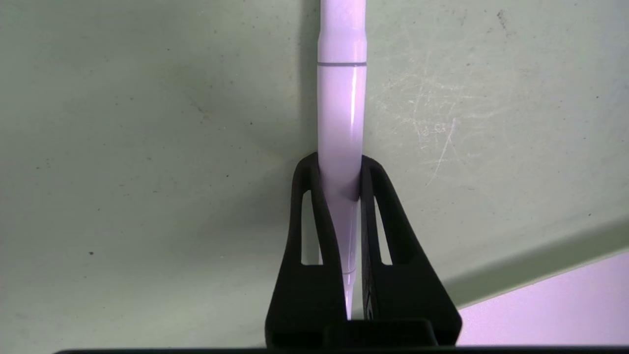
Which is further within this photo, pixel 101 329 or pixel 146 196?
pixel 101 329

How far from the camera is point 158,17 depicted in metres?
0.09

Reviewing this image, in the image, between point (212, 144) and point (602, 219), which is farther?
point (602, 219)

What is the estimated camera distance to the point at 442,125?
111 mm

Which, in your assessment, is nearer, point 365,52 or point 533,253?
point 365,52

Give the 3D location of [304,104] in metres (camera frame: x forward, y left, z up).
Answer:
(0.105, 0.002, 0.023)

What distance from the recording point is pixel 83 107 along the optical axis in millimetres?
100

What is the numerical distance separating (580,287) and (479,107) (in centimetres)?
11.3

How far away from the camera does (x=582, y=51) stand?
104 mm

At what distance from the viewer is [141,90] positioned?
0.10 meters

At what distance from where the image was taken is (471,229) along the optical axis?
131 mm

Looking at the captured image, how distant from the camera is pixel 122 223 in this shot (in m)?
0.12

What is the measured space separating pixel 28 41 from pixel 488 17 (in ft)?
0.45

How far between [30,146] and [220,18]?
0.08 meters

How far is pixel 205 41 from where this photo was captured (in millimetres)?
95

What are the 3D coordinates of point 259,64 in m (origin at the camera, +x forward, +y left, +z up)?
(0.099, 0.016, 0.034)

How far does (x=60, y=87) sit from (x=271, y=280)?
0.331 ft

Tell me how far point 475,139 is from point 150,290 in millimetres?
142

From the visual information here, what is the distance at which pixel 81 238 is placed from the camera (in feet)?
0.39

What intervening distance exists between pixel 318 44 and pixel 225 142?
0.04m

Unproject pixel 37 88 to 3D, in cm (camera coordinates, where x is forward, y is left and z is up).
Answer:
(9.7, 8.4, 2.7)
